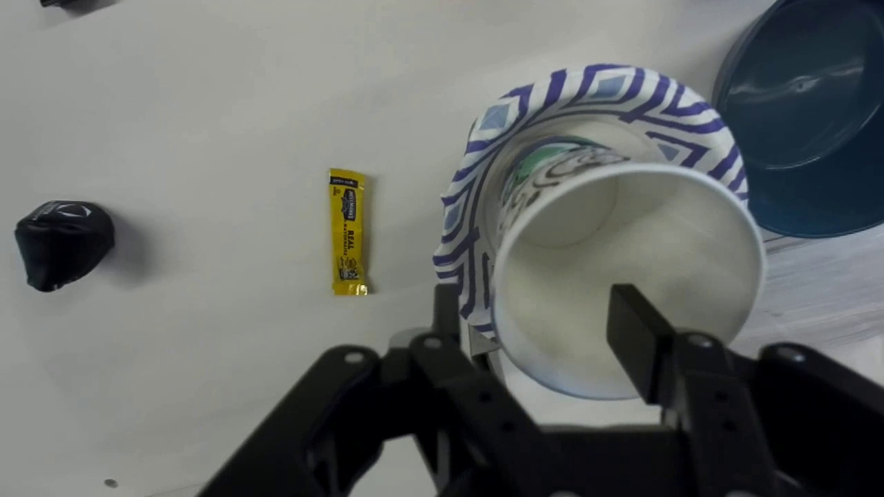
lens-to-yellow packet at 347,231 distance: 15.6 inches
the yellow packet at 347,231 width across: 1.1 inches
